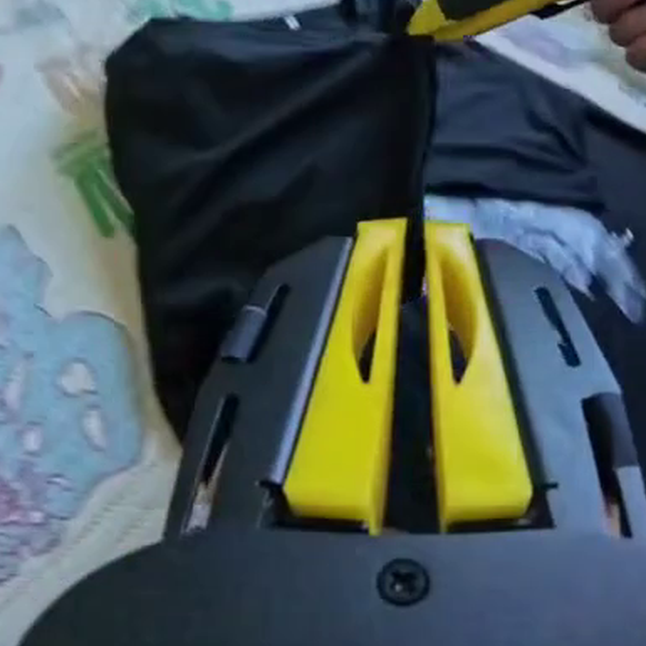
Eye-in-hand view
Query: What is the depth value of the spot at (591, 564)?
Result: 4.9 centimetres
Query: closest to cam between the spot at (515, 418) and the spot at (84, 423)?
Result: the spot at (515, 418)
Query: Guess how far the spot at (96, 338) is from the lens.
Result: 25.2 centimetres
